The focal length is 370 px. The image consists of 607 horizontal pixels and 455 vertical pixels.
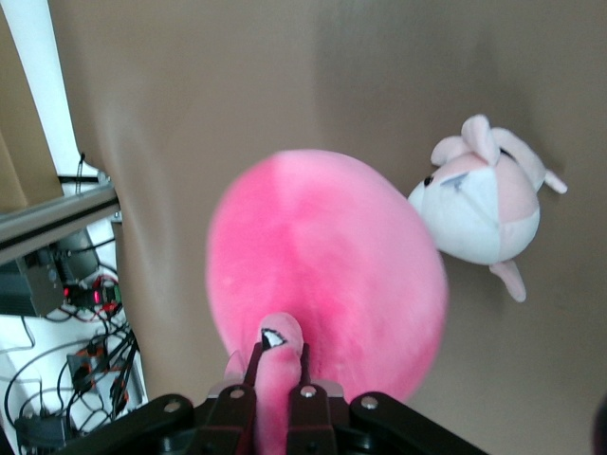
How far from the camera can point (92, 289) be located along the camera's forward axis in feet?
2.151

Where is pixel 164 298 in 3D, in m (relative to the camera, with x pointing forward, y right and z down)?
(0.622, -0.240, 0.118)

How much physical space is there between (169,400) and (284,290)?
0.068 m

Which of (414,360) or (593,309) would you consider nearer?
(414,360)

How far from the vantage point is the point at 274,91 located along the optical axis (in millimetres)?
467

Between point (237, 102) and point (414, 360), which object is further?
point (237, 102)

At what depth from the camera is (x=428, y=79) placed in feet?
1.390

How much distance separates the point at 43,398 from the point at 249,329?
0.924 meters

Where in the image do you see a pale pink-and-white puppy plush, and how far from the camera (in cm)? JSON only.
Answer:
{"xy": [484, 204], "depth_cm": 29.9}

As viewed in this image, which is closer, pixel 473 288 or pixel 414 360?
pixel 414 360

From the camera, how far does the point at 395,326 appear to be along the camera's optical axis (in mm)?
167

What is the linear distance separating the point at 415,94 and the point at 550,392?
1.494ft

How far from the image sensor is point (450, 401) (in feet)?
1.834

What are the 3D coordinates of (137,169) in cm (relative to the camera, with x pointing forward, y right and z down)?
(54.9, -25.2, -9.0)

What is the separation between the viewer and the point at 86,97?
0.530 m

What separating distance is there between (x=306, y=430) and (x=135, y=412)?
5.2 centimetres

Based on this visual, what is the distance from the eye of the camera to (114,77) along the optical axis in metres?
0.510

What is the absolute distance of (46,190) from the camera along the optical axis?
1.897 ft
